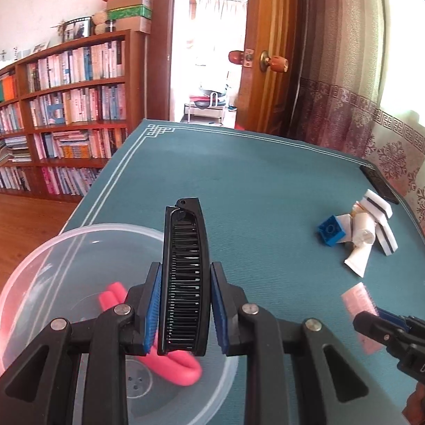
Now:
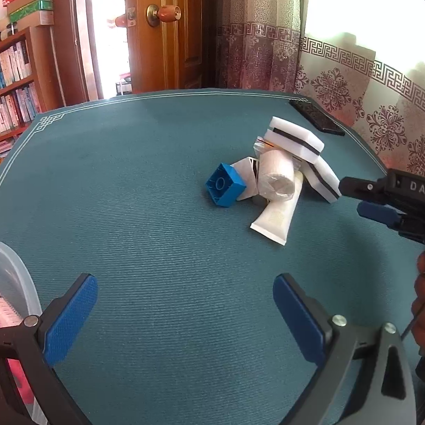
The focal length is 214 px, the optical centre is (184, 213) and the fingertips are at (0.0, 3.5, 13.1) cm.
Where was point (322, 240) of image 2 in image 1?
[380, 279]
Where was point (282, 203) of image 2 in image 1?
[363, 250]
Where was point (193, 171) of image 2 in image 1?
[303, 214]
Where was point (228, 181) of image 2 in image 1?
[337, 228]
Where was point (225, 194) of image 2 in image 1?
[334, 237]
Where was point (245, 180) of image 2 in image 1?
[345, 230]
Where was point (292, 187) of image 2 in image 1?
[373, 240]
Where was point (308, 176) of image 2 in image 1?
[378, 234]
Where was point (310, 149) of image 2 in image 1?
[385, 216]
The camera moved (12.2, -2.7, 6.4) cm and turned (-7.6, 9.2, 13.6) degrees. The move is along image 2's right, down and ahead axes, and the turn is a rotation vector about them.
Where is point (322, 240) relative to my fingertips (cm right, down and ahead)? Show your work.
Same point in image 1: (380, 279)
Lens distortion: too large to triangulate
Estimated depth ≈ 19.1 cm
Right of the camera ≈ 14.6 cm
Down from the camera ≈ 2.8 cm
Offset = (right, down, depth) − fingertips = (14.6, 2.8, 19.1) − (0.0, 3.5, 13.1) = (14.6, -0.7, 6.0) cm
If I closed now, would that point be between the fingertips? no
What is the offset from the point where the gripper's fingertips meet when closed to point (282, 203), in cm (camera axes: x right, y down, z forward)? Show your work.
Same point in image 1: (363, 250)
Lens distortion: too large to triangulate
Estimated depth ≈ 20.3 cm
Right of the camera ≈ 10.0 cm
Down from the camera ≈ -1.1 cm
Offset = (right, down, depth) − fingertips = (10.0, -1.1, 20.3) − (0.0, 3.5, 13.1) = (10.0, -4.6, 7.2) cm
If I closed now, would that point be between the fingertips? no
